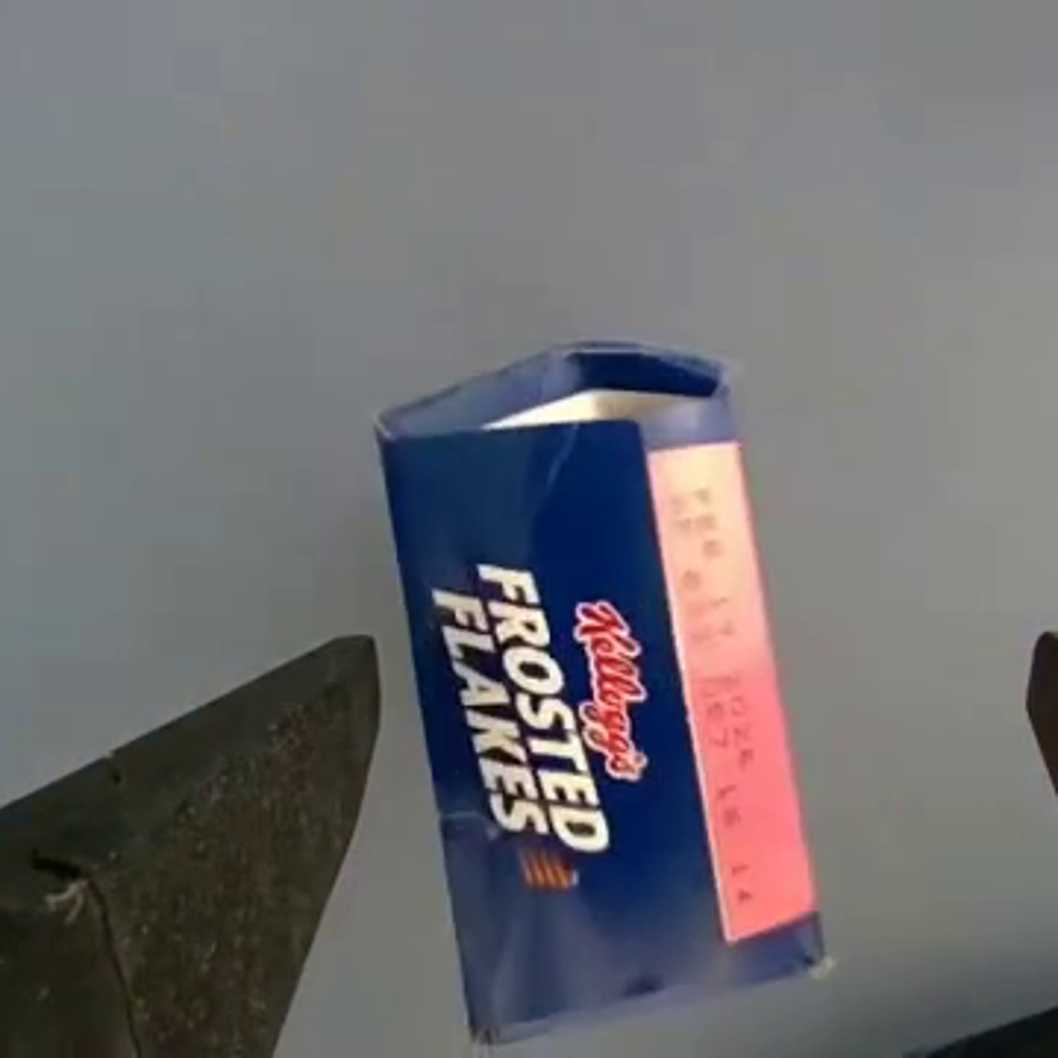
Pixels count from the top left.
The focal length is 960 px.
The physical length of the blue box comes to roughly 3.0 inches.
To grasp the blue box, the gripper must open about 1.6 inches.
